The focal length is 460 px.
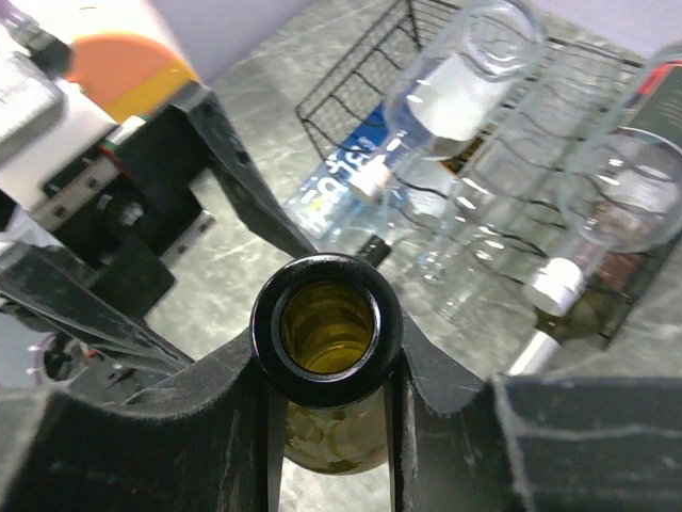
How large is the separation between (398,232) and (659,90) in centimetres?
30.1

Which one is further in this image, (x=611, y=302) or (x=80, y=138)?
(x=611, y=302)

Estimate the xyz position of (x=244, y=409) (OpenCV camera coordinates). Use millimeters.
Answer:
(-8, 13, 40)

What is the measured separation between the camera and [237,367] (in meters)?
0.09

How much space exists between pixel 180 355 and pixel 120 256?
0.06m

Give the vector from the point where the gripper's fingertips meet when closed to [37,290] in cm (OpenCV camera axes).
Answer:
(-13.7, -0.2, 6.3)

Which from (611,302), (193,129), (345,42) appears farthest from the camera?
(345,42)

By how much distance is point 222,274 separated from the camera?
2.016 ft

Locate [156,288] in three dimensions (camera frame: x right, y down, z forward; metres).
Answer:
(-0.110, 0.019, 0.281)

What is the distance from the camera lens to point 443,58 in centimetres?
47.0

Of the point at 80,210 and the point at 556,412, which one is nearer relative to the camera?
the point at 556,412

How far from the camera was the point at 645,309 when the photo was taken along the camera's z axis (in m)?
0.44

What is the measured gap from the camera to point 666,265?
0.45m

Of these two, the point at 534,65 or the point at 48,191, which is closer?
the point at 48,191

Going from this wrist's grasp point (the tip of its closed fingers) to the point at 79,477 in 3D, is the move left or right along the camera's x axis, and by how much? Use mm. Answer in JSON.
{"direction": "left", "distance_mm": 19}

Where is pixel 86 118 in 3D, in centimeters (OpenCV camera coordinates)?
(-12.2, -6.6, 22.6)

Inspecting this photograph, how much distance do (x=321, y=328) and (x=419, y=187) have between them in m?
0.40

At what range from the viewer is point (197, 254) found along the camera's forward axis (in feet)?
2.10

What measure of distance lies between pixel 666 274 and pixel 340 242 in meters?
0.35

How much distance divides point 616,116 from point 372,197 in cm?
19.9

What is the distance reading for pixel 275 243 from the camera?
29.9 centimetres

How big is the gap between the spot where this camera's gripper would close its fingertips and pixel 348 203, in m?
0.38

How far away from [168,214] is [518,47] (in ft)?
1.15

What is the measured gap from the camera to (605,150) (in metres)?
0.33

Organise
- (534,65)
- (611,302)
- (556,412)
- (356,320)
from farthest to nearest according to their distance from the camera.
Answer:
1. (534,65)
2. (611,302)
3. (356,320)
4. (556,412)

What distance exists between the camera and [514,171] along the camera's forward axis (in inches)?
15.38

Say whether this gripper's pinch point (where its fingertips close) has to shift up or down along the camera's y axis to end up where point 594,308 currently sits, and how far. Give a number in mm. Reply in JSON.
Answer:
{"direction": "down", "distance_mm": 28}
